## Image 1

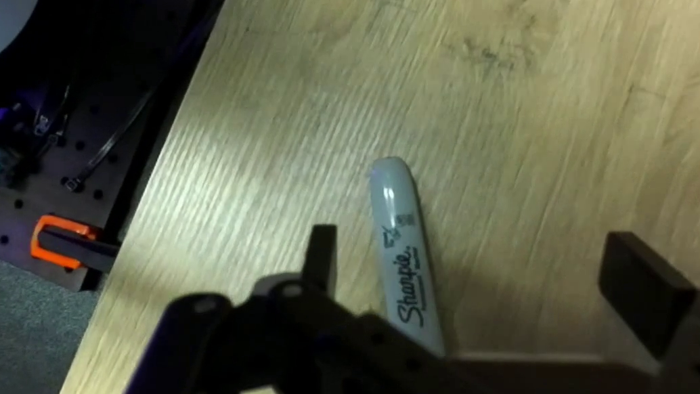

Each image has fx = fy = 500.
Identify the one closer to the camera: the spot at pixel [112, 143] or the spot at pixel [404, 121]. The spot at pixel [404, 121].
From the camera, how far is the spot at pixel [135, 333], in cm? 24 centimetres.
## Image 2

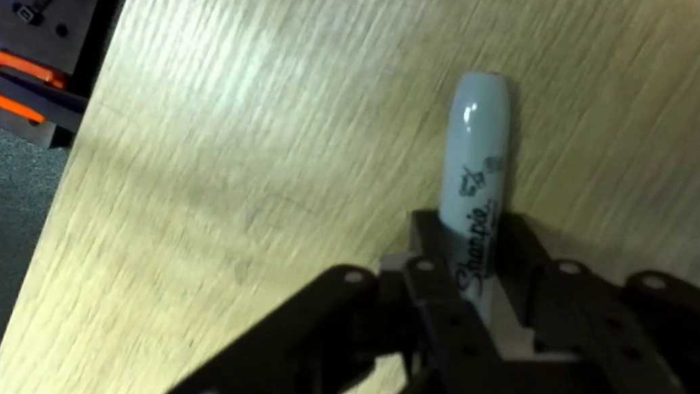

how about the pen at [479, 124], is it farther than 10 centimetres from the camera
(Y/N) Y.
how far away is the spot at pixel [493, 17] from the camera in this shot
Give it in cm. 16 centimetres.
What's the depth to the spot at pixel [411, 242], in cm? 16 centimetres.
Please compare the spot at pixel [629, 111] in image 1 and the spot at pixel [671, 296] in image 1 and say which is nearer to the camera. The spot at pixel [671, 296] in image 1.
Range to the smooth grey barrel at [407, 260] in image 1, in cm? 21 centimetres.
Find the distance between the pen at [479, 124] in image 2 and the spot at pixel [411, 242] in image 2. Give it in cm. 4 centimetres.
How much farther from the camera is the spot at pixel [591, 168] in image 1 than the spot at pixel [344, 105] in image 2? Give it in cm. 4 centimetres.
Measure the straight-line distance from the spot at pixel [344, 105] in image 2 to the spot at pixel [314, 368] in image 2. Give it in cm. 10 centimetres.
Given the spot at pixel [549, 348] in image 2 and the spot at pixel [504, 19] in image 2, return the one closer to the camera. The spot at pixel [549, 348] in image 2.
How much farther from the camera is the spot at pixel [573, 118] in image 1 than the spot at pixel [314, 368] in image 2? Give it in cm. 12 centimetres.
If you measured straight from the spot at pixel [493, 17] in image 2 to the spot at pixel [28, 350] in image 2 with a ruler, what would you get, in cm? 22 centimetres.
